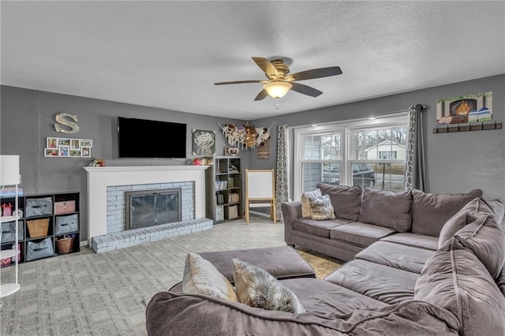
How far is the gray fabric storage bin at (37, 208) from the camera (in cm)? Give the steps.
Edges: (24, 208), (53, 205)
Physical span ~ 38.8 cm
Span in pixels = sqrt((53 - 24)**2 + (208 - 205)**2) = 29 px
Focal length ~ 260 px
Depth = focal length * physical span / span in pixels = 260 * 38.8 / 29 = 347.9 cm
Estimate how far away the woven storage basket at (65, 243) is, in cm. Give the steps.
Edges: (64, 235), (64, 254)
Physical span ~ 26.6 cm
Span in pixels = 254 - 235 = 19 px
Depth = focal length * physical span / span in pixels = 260 * 26.6 / 19 = 364.0 cm
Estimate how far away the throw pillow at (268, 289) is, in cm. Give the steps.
Edges: (234, 282), (305, 309)
Physical span ~ 34.2 cm
Span in pixels = sqrt((305 - 234)**2 + (309 - 282)**2) = 76 px
Depth = focal length * physical span / span in pixels = 260 * 34.2 / 76 = 117.0 cm
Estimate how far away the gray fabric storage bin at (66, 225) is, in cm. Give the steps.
Edges: (55, 224), (79, 224)
Physical span ~ 34.8 cm
Span in pixels = 79 - 55 = 24 px
Depth = focal length * physical span / span in pixels = 260 * 34.8 / 24 = 377.0 cm
